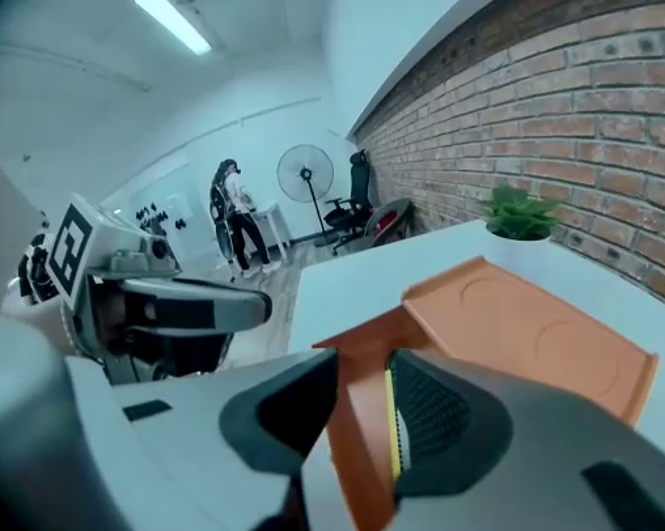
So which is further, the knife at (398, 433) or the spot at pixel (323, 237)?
The spot at pixel (323, 237)
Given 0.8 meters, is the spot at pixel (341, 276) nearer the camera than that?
Yes
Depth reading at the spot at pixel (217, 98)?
2.29 meters
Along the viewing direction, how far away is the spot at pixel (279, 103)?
2.40 meters
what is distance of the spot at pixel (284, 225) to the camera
3.22 meters
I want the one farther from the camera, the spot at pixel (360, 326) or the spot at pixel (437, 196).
The spot at pixel (437, 196)
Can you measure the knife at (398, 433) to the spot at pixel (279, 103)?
3.49 meters
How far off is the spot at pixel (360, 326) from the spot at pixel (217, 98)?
3.77 meters
